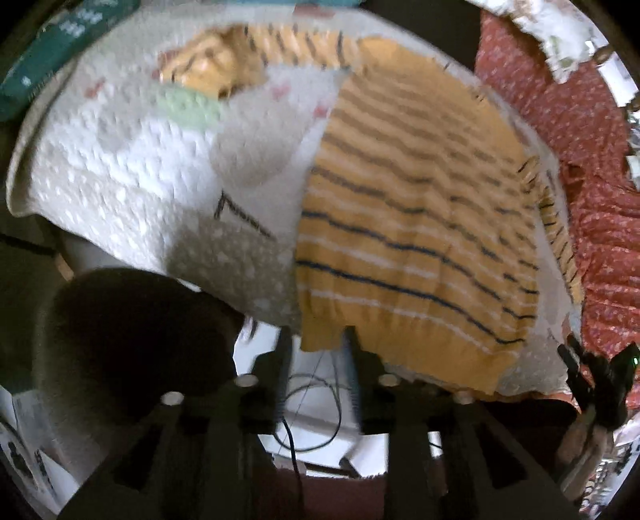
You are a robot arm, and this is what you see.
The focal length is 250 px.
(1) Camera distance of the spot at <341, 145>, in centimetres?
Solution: 23.0
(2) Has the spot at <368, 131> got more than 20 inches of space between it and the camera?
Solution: No
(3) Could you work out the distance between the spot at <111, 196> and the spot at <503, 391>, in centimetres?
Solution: 57.7
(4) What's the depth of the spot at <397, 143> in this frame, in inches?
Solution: 9.9
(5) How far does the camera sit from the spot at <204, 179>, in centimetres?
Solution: 19.1
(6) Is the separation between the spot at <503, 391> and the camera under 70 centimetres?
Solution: Yes
